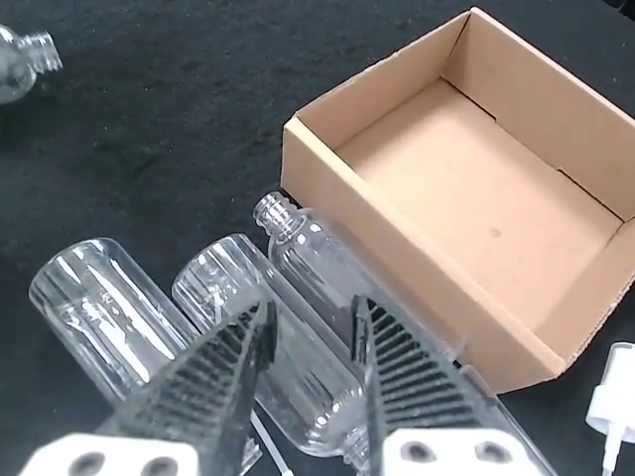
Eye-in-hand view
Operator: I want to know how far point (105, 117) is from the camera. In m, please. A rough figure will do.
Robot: Somewhere near 0.27 metres.
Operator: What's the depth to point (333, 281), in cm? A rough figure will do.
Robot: Close to 21 centimetres.
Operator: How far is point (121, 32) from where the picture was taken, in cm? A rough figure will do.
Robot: Approximately 30 centimetres.
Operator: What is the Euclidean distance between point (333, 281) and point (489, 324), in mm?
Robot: Around 69 millimetres.
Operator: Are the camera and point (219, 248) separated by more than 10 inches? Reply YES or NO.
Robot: NO.
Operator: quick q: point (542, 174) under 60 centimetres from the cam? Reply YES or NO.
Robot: YES.
